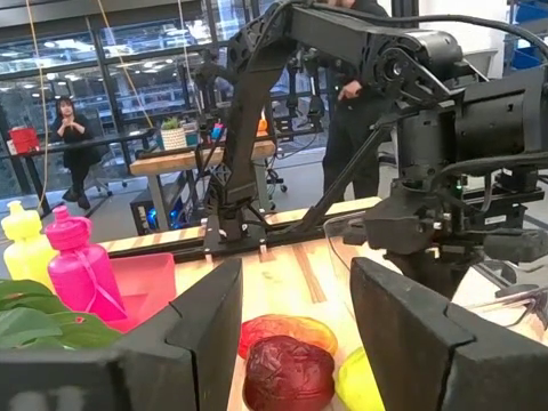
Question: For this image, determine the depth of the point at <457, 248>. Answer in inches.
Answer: 13 in

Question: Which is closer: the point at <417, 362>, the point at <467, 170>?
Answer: the point at <417, 362>

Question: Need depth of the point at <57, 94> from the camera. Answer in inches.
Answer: 157 in

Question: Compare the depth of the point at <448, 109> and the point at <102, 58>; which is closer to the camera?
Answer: the point at <448, 109>

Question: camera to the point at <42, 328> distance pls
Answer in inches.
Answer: 8 in

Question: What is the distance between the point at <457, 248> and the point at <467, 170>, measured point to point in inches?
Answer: 3 in

